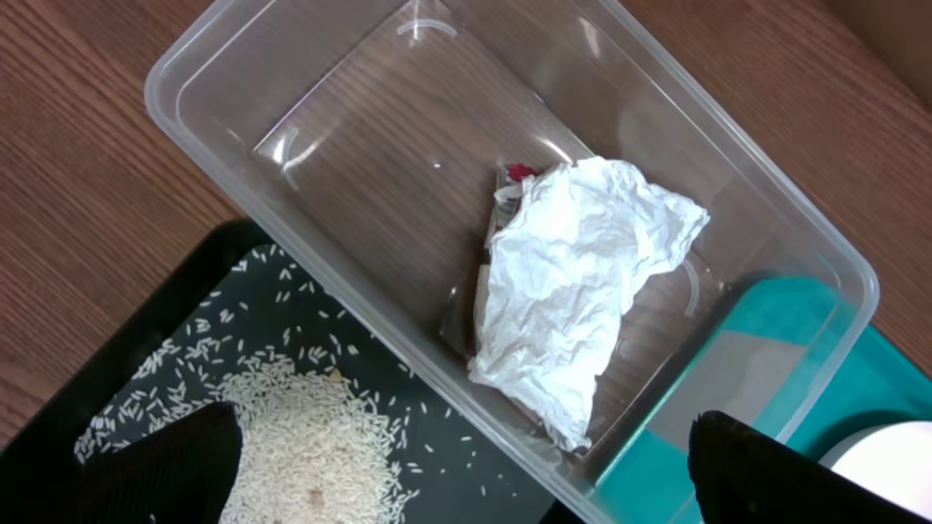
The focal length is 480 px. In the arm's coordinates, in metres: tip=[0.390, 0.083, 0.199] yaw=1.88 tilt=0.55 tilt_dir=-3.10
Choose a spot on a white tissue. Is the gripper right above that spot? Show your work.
White tissue: at (603, 230)
Going straight down, the gripper lands at: (423, 357)
Error right in the image ≈ 0.107 m
Error up in the image ≈ 0.066 m
Image right, in the arm's axes = (cos(yaw), sin(yaw)) = (cos(1.88), sin(1.88)) = (-0.304, 0.953)
Image up, in the arm's axes = (-sin(yaw), cos(yaw)) = (-0.953, -0.304)
Move = error right × image right + error up × image up = 0.107 × (-0.304, 0.953) + 0.066 × (-0.953, -0.304) = (-0.095, 0.082) m
Target = tip + move = (0.390, 0.083) + (-0.095, 0.082) = (0.295, 0.165) m
Distance to move = √((-0.095)² + 0.082²) = 0.125 m
Lined up (within 0.02 m)? 0.125 ≥ 0.02, so no
